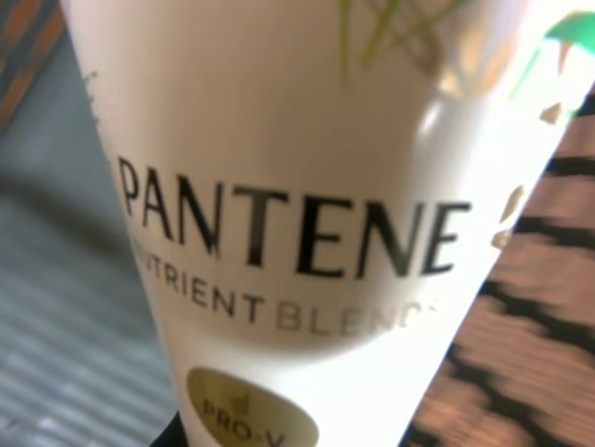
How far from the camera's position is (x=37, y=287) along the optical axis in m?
0.236

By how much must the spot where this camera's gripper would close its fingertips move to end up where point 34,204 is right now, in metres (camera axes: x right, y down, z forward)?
(-0.149, -0.045, 0.133)

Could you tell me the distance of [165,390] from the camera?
0.263 meters

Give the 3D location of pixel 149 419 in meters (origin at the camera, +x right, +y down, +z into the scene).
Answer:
(-0.100, 0.132, 0.264)

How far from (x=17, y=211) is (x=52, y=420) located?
0.454 ft

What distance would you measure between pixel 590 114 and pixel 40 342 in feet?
1.056

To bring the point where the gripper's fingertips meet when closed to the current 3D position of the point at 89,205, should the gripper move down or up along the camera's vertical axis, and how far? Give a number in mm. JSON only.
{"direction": "up", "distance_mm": 45}

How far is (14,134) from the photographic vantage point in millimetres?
210

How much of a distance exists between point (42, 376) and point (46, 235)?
0.306 feet

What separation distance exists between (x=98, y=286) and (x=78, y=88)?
0.387 feet

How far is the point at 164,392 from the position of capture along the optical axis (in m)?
0.263

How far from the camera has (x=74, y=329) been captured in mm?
245

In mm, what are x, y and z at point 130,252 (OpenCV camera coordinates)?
(-104, 18, 244)

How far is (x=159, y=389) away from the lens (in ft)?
0.859

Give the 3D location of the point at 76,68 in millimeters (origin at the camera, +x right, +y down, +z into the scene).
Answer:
(-123, -86, 216)

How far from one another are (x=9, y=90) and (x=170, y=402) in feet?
0.689

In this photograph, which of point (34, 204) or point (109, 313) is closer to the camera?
point (34, 204)

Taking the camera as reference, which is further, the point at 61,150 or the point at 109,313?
the point at 109,313

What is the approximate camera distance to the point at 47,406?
250mm

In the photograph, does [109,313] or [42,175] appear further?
[109,313]

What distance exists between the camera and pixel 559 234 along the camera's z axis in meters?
0.177

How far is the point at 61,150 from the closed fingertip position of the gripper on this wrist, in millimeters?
200

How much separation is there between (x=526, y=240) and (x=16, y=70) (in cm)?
25.6

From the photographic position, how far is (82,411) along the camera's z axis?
0.835 ft
